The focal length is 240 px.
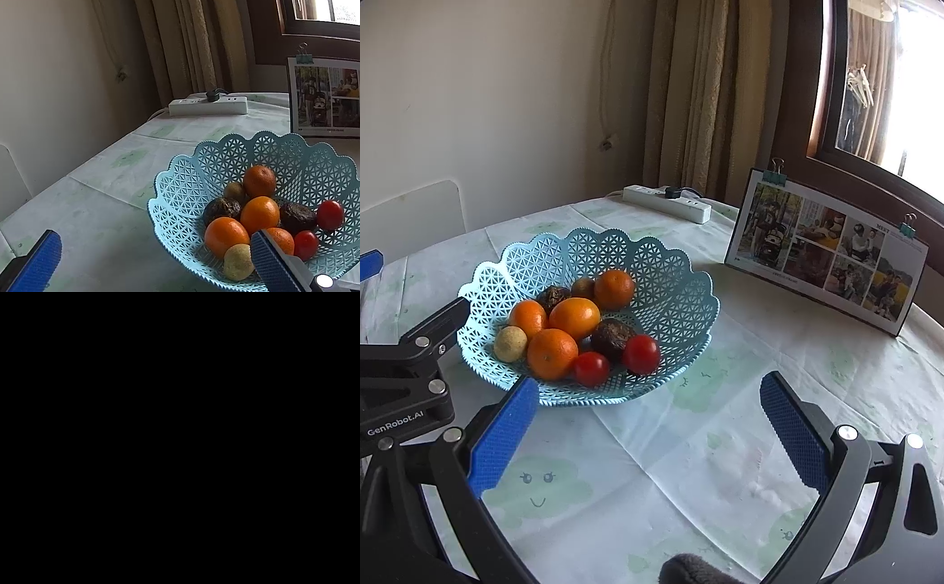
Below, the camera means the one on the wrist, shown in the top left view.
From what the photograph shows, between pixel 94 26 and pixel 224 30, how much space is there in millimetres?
440

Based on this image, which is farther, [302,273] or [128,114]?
[128,114]

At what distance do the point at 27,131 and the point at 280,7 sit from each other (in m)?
0.968

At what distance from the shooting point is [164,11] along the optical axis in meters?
0.754

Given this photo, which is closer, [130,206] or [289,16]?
[130,206]

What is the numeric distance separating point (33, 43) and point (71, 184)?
476 mm

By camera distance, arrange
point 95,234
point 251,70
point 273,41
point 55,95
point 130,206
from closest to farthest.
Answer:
point 95,234, point 130,206, point 55,95, point 273,41, point 251,70

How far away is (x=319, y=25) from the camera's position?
715 millimetres

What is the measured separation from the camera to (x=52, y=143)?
0.634m

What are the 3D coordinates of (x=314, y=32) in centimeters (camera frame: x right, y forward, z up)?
(53.3, 73.4, 45.2)

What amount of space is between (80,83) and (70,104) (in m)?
0.076

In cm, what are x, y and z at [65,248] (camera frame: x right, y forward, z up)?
(-12.8, 22.6, -11.6)

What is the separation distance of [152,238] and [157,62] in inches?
29.43

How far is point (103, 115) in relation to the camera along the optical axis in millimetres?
778

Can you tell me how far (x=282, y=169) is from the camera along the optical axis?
271 millimetres

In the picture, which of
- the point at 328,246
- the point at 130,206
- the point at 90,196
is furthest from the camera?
the point at 90,196

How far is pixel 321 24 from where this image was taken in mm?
709

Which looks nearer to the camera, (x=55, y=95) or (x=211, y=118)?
(x=211, y=118)

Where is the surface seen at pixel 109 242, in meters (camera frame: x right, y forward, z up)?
(-0.075, 0.232, -0.104)

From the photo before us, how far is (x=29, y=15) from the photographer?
507 mm

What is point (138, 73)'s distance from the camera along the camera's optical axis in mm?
870

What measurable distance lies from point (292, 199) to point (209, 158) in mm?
112

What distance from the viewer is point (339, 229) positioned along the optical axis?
0.171m
